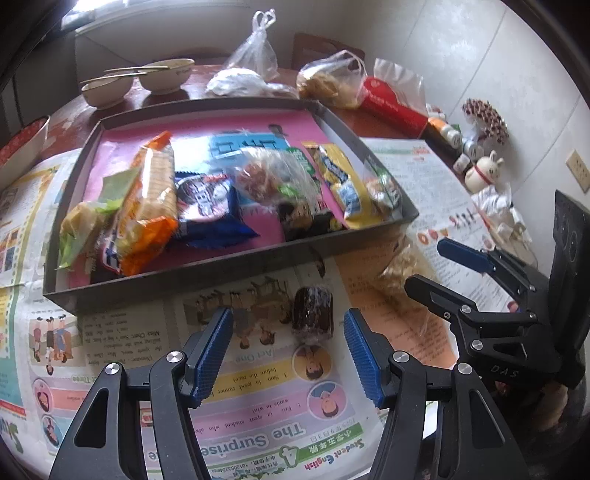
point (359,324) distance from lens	10.1 centimeters
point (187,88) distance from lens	33.0 centimeters
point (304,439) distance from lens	10.7 centimeters
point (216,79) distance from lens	28.4 centimeters
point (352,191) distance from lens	18.5 centimeters
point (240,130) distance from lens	23.9 centimeters
